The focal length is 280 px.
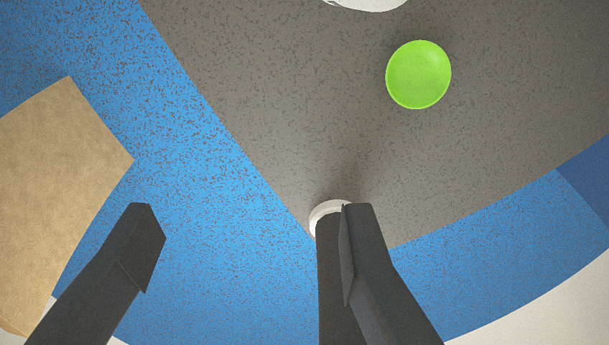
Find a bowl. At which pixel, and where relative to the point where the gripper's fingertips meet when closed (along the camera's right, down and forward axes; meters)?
(418,75), offset (0.171, -0.146, 0.228)

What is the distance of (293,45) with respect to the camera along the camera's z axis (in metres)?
0.30

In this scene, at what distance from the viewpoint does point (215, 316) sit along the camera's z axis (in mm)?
2249

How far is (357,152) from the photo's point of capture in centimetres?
39.6

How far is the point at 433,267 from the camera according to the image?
186.3 cm

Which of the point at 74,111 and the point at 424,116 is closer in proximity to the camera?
the point at 424,116

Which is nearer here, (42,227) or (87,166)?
(42,227)

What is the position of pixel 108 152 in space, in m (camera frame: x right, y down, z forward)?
(-0.925, -0.093, 1.072)

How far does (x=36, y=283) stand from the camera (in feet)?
1.76

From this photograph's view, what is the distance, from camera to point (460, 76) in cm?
32.6

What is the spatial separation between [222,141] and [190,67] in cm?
90.9

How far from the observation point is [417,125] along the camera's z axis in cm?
37.2

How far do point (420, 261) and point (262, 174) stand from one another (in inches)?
69.75

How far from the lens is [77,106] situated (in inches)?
37.45

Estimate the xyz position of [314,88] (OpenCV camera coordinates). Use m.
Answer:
(0.013, -0.107, 0.338)

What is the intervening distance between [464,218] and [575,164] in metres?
0.91

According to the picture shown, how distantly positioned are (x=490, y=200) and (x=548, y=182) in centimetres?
166.9

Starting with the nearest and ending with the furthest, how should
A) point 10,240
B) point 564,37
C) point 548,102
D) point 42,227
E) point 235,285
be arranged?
point 564,37, point 548,102, point 10,240, point 42,227, point 235,285
